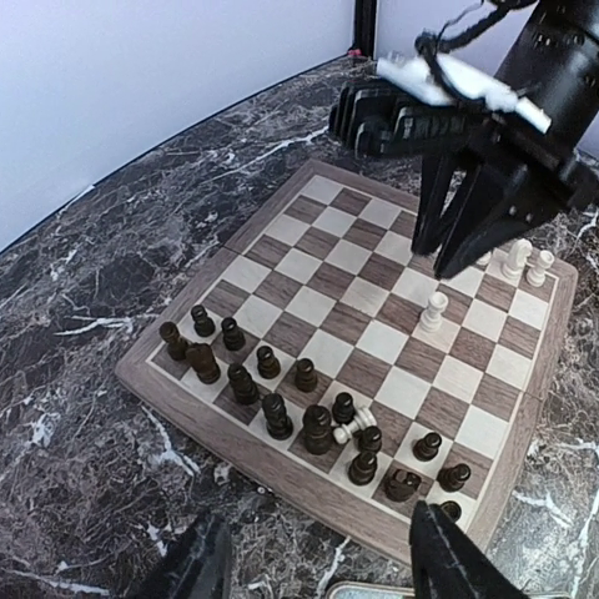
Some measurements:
By my estimate, the chessboard near (320, 281) is 34.0 centimetres from the camera.
